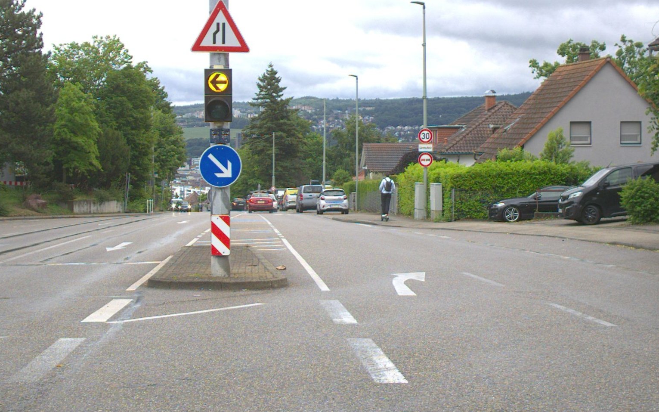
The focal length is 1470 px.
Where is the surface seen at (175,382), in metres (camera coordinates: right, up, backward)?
(-1.13, -1.29, -10.84)

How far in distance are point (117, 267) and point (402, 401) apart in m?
15.2

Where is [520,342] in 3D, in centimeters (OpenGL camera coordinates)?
(176, -126, -1372)

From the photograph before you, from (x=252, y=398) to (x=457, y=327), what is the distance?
205 inches

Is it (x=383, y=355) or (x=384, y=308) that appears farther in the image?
(x=384, y=308)

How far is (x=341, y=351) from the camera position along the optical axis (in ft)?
42.1

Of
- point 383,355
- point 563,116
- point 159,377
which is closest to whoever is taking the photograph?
point 159,377

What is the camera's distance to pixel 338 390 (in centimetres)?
1037

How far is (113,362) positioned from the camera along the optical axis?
11.8 meters

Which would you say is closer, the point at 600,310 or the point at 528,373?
the point at 528,373

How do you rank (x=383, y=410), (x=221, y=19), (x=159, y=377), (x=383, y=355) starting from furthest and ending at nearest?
(x=221, y=19)
(x=383, y=355)
(x=159, y=377)
(x=383, y=410)

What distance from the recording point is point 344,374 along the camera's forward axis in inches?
449

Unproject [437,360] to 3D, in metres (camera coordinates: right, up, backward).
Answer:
(0.89, -1.27, -12.18)

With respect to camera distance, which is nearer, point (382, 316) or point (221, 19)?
point (382, 316)

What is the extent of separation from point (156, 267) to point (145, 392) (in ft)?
47.5

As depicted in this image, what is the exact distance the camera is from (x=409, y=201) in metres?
71.9

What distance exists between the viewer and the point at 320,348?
12.9 m

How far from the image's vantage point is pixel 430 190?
61.4m

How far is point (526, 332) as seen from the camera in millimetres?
14578

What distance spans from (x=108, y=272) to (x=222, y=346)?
10641 mm

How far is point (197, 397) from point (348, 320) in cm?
556

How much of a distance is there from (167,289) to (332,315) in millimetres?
4720

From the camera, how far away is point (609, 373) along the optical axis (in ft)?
37.9
